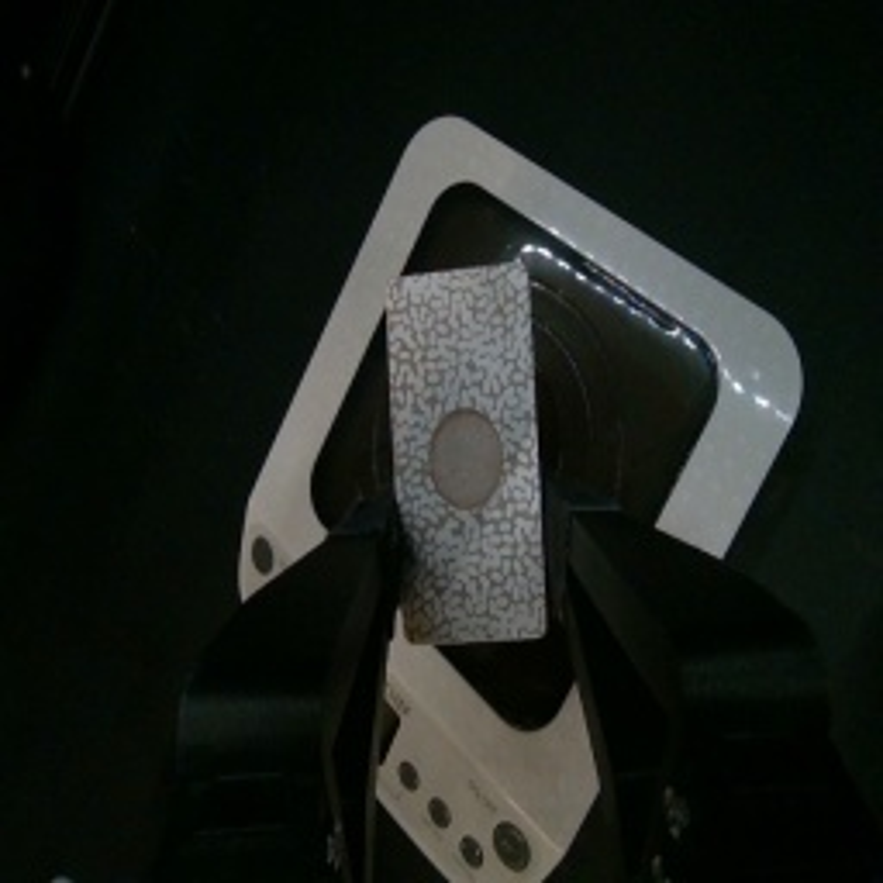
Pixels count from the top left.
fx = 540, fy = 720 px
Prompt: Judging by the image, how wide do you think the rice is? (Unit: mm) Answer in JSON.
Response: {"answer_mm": 35}

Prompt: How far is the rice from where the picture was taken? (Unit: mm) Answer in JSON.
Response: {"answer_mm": 129}

